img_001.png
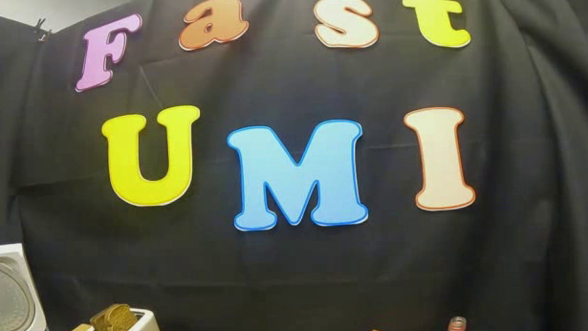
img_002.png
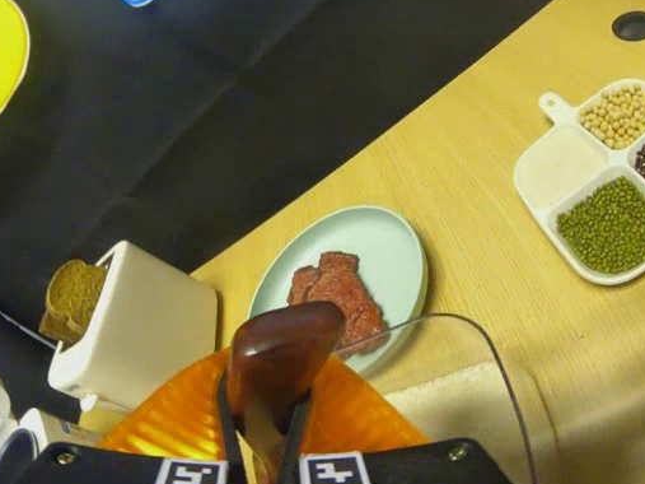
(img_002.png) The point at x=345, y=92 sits 48.2 cm from the camera.
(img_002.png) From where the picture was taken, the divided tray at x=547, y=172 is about 30.7 cm away.
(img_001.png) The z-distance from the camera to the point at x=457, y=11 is 81.9 cm.
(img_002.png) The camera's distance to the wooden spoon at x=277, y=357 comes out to 9.4 cm.
